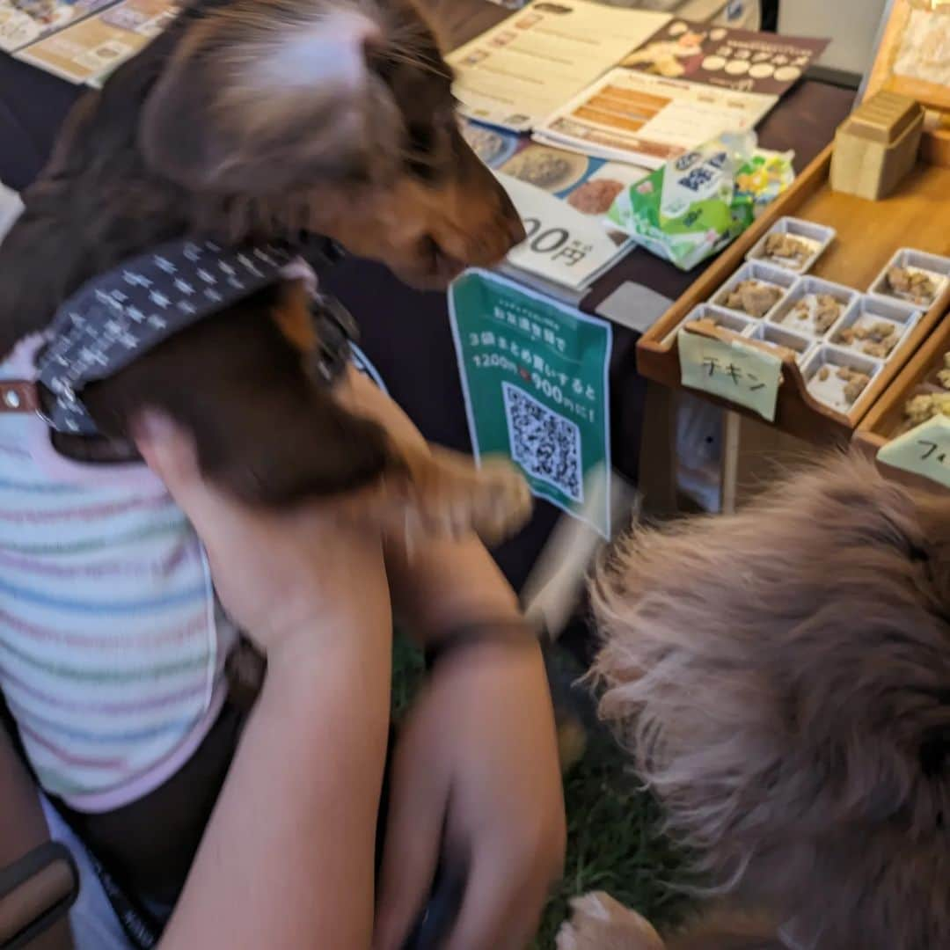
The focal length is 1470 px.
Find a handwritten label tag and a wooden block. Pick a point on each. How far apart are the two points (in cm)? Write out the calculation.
Handwritten label tag: pixel (731, 371), depth ≈ 119.9 cm
Wooden block: pixel (877, 146), depth ≈ 130.0 cm
Offset across the image ≈ 25.3 cm
Depth offset = 130.0 − 119.9 = 10.1 cm
Straight-line distance = √(offset across the image² + depth offset²) = √(25.3² + 10.1²) = 27.2 cm
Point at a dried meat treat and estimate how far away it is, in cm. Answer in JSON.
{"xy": [753, 297], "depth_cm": 126.4}
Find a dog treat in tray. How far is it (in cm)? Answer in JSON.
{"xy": [792, 244], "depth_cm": 130.2}
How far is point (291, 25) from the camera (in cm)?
96.2
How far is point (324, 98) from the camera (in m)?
0.950
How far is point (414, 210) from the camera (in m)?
1.047
